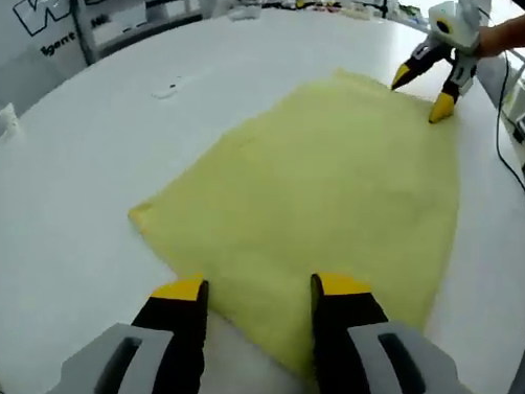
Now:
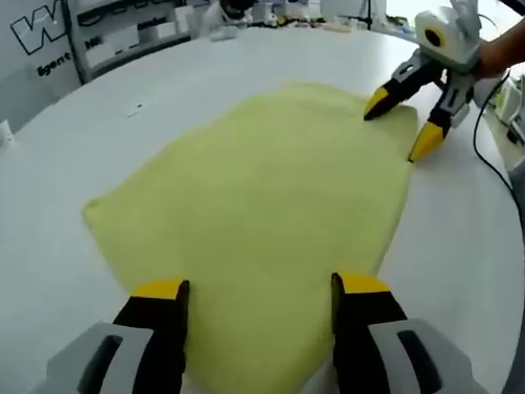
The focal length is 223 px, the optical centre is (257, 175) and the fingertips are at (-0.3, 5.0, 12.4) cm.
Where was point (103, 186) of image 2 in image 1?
[150, 186]
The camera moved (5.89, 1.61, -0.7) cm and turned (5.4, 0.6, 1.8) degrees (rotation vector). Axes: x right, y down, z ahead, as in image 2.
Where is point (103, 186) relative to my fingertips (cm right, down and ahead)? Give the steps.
Same point in image 1: (150, 186)
Lens distortion: too large to triangulate
Depth ≈ 19.3 cm
Right of the camera ≈ -16.2 cm
Down from the camera ≈ 1.1 cm
Offset = (right, down, depth) - fingertips = (-16.2, 1.1, 19.3) - (-0.3, 5.0, 12.4) = (-15.9, -3.9, 6.9) cm
Between the fingers? no
